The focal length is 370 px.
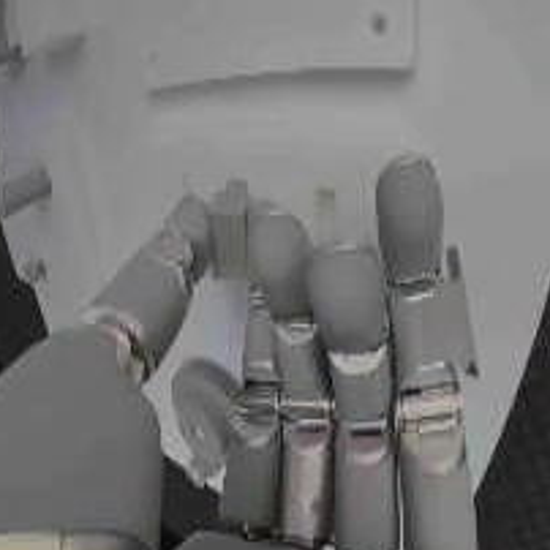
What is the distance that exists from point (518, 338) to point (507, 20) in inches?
3.22

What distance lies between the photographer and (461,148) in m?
0.108

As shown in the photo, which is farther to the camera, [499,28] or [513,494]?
[513,494]

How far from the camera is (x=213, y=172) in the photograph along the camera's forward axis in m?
0.151

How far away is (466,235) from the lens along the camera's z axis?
0.116 metres

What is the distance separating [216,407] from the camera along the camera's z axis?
7.66 inches

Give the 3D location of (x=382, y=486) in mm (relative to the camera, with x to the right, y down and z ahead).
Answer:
(28, 41, 85)

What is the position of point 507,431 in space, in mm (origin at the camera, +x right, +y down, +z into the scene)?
(98, 48, 133)

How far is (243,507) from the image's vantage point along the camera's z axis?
9.4 cm

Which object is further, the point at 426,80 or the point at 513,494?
the point at 513,494

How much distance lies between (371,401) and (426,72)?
0.262 feet

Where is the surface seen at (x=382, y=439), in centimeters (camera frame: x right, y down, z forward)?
(2.8, 3.2, 8.8)

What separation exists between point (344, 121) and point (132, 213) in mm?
122

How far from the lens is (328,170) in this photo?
128mm

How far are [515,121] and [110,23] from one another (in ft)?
0.544

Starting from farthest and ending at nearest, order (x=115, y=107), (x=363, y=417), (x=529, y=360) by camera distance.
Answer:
(x=115, y=107)
(x=529, y=360)
(x=363, y=417)

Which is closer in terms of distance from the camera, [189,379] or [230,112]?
[230,112]

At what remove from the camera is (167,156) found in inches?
6.42

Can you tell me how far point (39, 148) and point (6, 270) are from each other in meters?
0.253

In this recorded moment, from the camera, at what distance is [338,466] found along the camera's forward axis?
0.298 feet

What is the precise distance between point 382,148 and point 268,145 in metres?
0.041

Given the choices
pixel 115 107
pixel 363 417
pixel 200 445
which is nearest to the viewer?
pixel 363 417

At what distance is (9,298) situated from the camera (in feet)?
1.329
